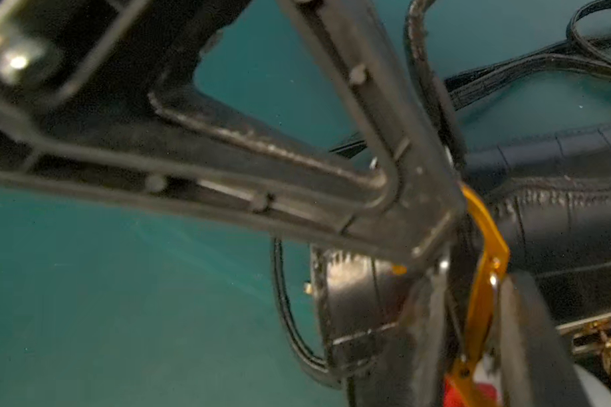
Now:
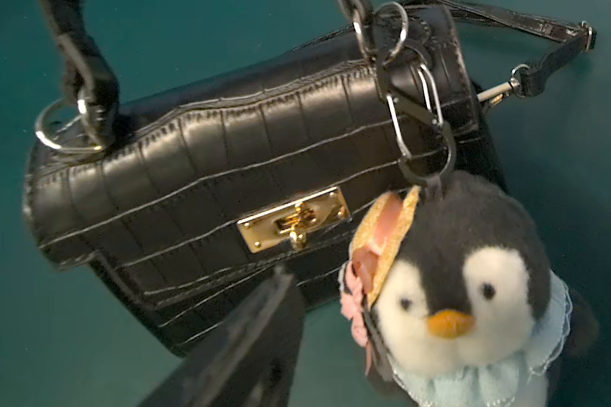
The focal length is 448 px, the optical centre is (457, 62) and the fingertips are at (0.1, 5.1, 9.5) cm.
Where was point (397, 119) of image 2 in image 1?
out of view
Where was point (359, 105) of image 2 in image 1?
out of view
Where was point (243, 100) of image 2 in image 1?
[594, 184]
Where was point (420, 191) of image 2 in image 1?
out of view
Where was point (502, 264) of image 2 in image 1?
out of view
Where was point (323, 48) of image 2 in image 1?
out of view
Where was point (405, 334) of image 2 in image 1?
out of view
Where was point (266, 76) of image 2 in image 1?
out of view
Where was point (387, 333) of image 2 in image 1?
out of view
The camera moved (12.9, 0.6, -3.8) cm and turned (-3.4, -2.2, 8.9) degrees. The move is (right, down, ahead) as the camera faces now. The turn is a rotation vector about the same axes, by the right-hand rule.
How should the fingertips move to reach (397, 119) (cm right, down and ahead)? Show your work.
Same point in image 1: out of view, so can't triangulate
Estimated depth ≈ 17.4 cm
Right of the camera = (x - centre x) · depth / focal length = (397 - 457) · 17.4 / 448 = -2.3 cm
Down from the camera = (y - centre y) · depth / focal length = (119 - 62) · 17.4 / 448 = 2.2 cm
From the fingertips = (right, down, depth) - fingertips = (-2.3, 2.2, 17.4) - (0.1, 5.1, 9.5) = (-2.4, -2.9, 7.9) cm
Between the fingers? no
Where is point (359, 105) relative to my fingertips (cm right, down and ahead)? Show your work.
Same point in image 1: out of view, so can't triangulate
Estimated depth ≈ 17.5 cm
Right of the camera = (x - centre x) · depth / focal length = (359 - 457) · 17.5 / 448 = -3.8 cm
Down from the camera = (y - centre y) · depth / focal length = (105 - 62) · 17.5 / 448 = 1.7 cm
From the fingertips = (right, down, depth) - fingertips = (-3.8, 1.7, 17.5) - (0.1, 5.1, 9.5) = (-3.9, -3.4, 8.0) cm
Between the fingers? no
